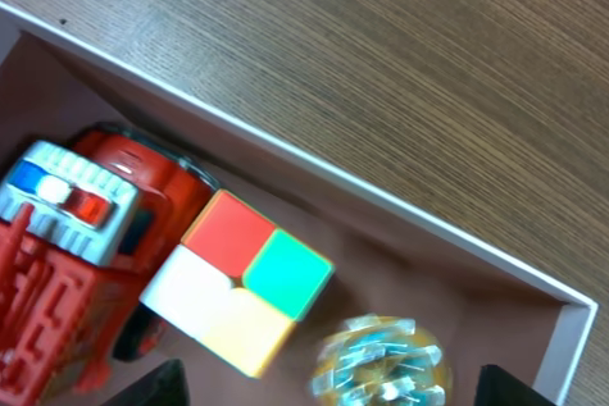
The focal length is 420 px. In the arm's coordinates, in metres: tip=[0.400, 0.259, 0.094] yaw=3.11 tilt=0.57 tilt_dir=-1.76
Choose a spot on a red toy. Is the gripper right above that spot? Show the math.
Red toy: at (80, 227)
Spot straight below the gripper: (318, 329)
Gap right in the image ≈ -0.078 m
Gap up in the image ≈ 0.039 m
Image right, in the arm's axes = (cos(yaw), sin(yaw)) = (cos(3.11), sin(3.11)) = (-1.000, 0.032)
Image up, in the arm's axes = (-sin(yaw), cos(yaw)) = (-0.032, -1.000)
Move = gap right × image right + gap up × image up = -0.078 × (-1.000, 0.032) + 0.039 × (-0.032, -1.000) = (0.077, -0.041) m
Goal = tip + move = (0.400, 0.259) + (0.077, -0.041) = (0.477, 0.218) m
Length of the move = √(0.077² + (-0.041)²) = 0.087 m
Lined up (within 0.02 m)? 0.087 ≥ 0.02, so no
